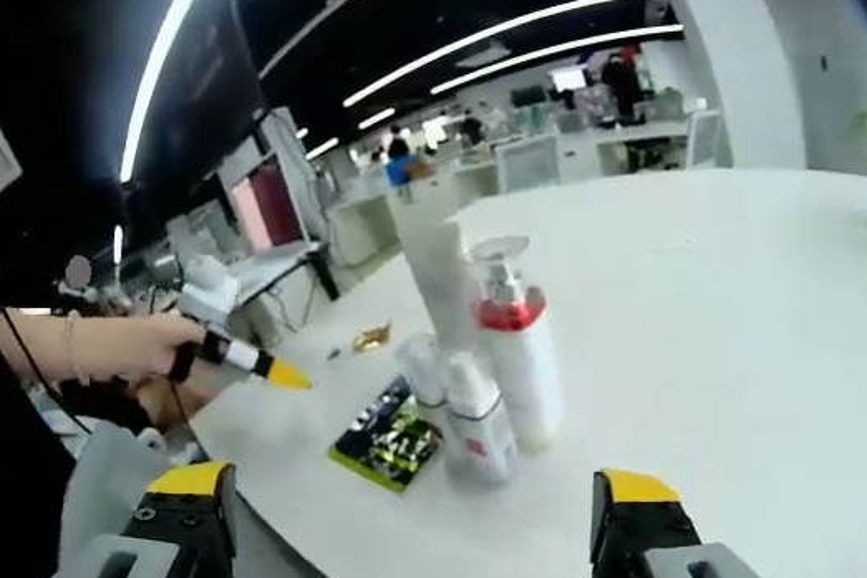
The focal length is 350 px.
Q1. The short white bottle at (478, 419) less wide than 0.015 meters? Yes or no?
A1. no

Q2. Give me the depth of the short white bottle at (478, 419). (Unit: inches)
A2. 8.2 inches

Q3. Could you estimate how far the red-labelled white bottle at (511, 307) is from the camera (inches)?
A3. 8.2 inches

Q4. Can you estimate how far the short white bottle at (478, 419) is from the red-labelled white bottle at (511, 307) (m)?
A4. 0.073 meters

